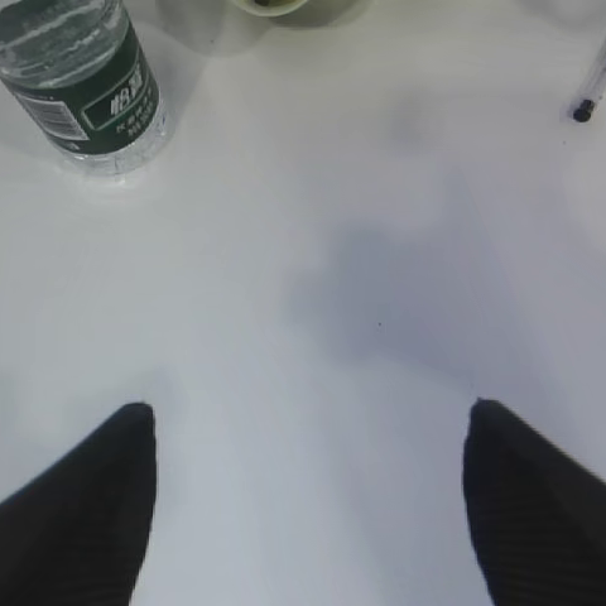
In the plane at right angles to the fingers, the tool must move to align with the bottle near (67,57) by 3.5 inches to the left and 2.7 inches up.
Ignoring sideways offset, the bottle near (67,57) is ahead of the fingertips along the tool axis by 5.7 inches.
